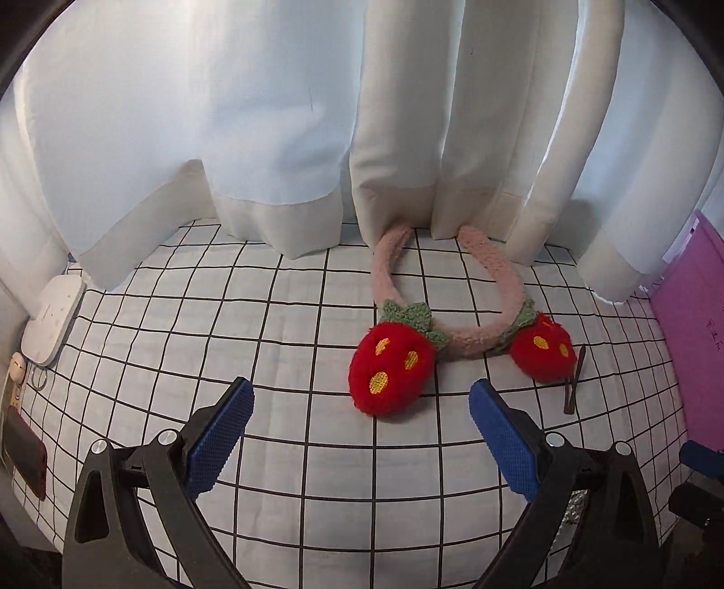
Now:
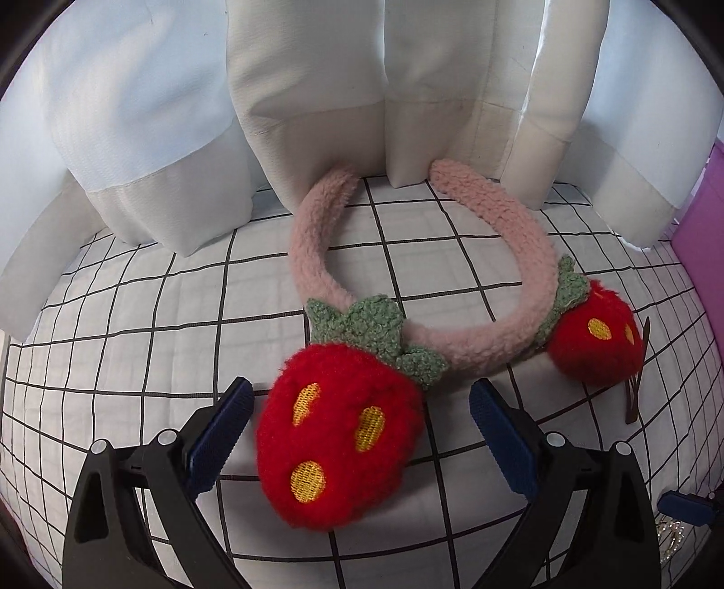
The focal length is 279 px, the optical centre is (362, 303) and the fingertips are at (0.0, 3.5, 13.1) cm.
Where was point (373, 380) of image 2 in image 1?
[414, 340]
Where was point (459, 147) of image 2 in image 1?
[480, 217]
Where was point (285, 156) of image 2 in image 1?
[374, 213]
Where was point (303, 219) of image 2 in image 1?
[382, 254]
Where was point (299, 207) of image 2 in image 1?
[377, 245]
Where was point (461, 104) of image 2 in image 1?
[485, 191]
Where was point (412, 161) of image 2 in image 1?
[447, 224]
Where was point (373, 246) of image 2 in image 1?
[416, 277]
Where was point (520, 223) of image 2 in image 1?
[507, 275]
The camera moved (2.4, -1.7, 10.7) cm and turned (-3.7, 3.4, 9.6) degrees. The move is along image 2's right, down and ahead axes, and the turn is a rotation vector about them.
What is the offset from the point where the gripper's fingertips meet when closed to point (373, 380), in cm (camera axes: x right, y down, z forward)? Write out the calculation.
Match in image 1: (414, 340)
Lens distortion: small
With the camera's turn undone = (414, 340) rotated by (3.7, -3.4, -9.6) degrees = (401, 314)
Shift in y = 314 − 380 = -66 px
Pixels from centre = 314 − 303 = 11 px
Depth = (focal length × move down − pixels from centre × move ahead) ÷ shift = (279 × (-1.7) − 11 × 10.7) ÷ (-66) = (-474.3 − 117.7) ÷ (-66) = -592 ÷ (-66) = 9.0 cm
Right of the camera = (x − centre x) × depth ÷ focal length = (373 − 362) × 9.0 ÷ 279 = 0.4 cm
Down from the camera = (y − centre y) × depth ÷ focal length = (380 − 303) × 9.0 ÷ 279 = 2.5 cm
From the fingertips = (right, down, depth) − fingertips = (0.4, 2.5, 9.0) − (0.0, 3.5, 13.1) = (0.4, -1.0, -4.1) cm
Is that point where the fingertips would close? no
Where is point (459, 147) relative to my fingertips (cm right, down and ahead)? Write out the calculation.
Match in image 1: (480, 217)
Lens distortion: too large to triangulate
Depth ≈ 17.6 cm
Right of the camera ≈ 7.2 cm
Down from the camera ≈ -11.7 cm
From the fingertips = (right, down, depth) − fingertips = (7.2, -11.7, 17.6) − (0.0, 3.5, 13.1) = (7.2, -15.2, 4.5) cm
Is that point where the fingertips would close? no
